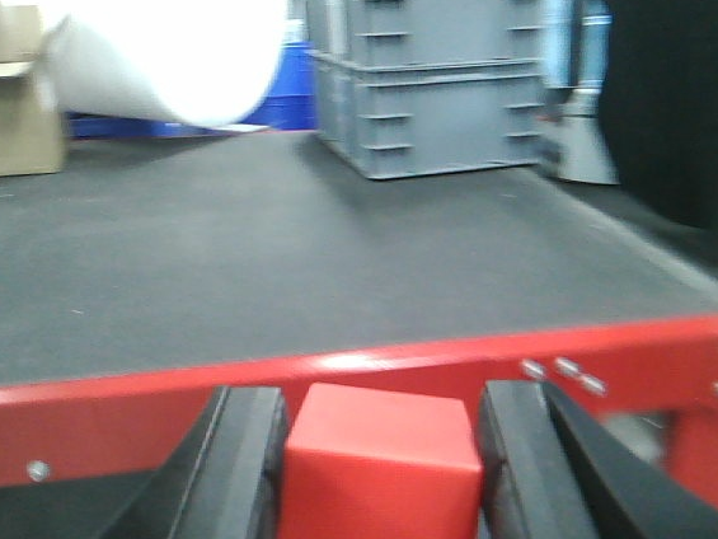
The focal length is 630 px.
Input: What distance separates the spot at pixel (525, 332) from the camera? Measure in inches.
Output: 29.1 inches
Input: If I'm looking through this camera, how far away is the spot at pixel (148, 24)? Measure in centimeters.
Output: 142.4 centimeters
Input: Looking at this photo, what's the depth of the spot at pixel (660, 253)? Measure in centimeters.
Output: 93.3 centimeters
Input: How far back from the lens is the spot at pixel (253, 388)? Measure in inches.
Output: 4.3 inches
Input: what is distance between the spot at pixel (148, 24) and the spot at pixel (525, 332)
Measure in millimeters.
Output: 1147 millimeters
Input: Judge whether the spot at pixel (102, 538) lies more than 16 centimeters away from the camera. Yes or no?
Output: No
